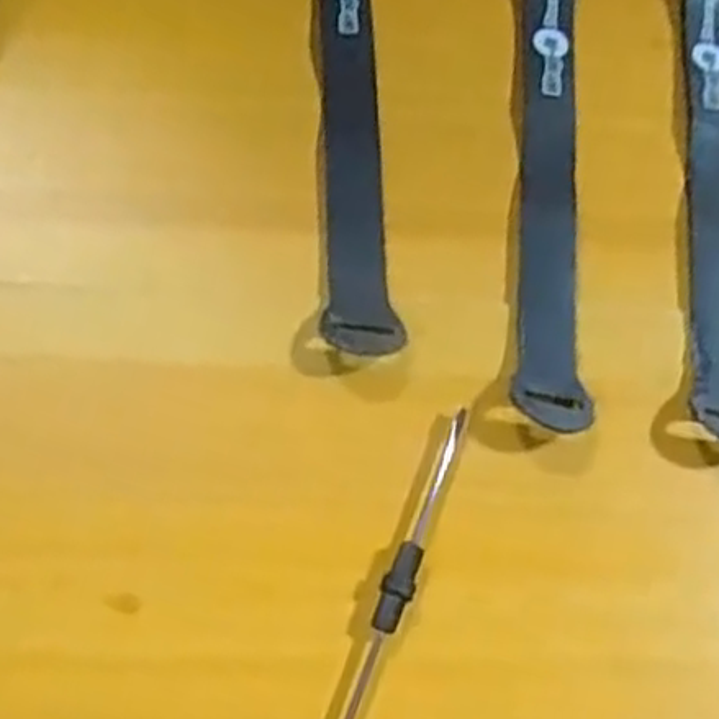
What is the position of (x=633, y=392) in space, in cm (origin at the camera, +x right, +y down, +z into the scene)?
(8.8, 1.1, 34.3)

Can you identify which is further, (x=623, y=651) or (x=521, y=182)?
(x=521, y=182)

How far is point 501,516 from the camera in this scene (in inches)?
12.76

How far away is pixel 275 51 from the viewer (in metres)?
0.387

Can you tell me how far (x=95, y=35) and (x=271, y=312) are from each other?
13.0 centimetres

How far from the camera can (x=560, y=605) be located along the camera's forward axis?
1.029 ft

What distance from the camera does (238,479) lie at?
12.80 inches

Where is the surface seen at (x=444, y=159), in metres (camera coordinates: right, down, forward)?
(0.030, -0.070, 0.373)

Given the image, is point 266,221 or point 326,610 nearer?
point 326,610

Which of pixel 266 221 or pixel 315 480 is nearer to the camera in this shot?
pixel 315 480

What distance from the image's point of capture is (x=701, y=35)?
0.399 meters

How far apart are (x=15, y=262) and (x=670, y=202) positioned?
0.743 feet

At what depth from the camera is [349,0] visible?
395 mm

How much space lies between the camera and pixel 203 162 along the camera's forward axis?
373 mm

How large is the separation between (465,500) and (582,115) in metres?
0.152

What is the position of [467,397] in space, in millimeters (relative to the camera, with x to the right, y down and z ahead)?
(34, 12, 337)

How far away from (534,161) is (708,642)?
17.0 centimetres

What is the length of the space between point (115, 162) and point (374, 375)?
0.122 metres

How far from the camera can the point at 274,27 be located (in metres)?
0.391

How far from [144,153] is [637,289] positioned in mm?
177

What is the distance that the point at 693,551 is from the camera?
326 millimetres
